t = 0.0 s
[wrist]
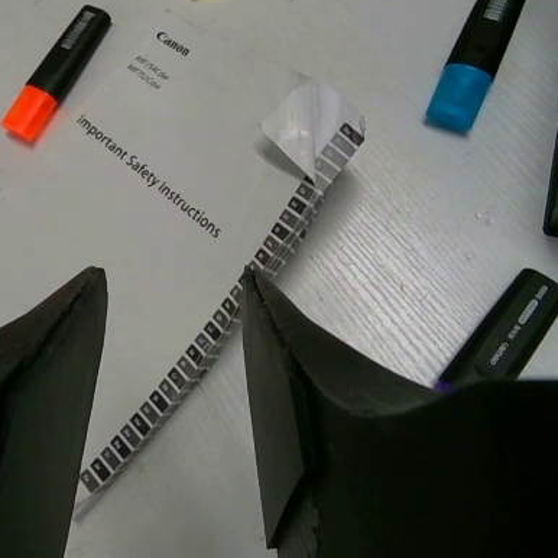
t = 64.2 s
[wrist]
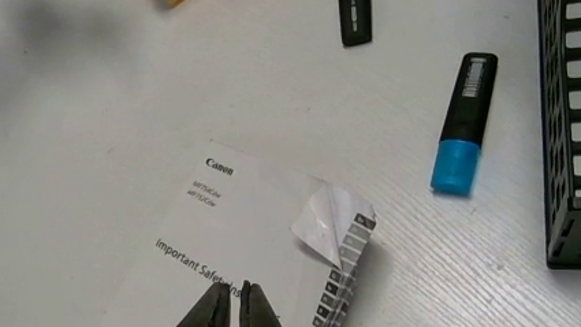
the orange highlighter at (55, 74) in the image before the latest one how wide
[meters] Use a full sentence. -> Side to side, the width of the orange highlighter at (55, 74) in the image before the latest one is about 0.027 meters.
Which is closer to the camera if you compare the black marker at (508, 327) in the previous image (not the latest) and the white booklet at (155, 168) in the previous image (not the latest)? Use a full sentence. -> Looking at the black marker at (508, 327) in the previous image (not the latest) and the white booklet at (155, 168) in the previous image (not the latest), the camera sits closer to the black marker.
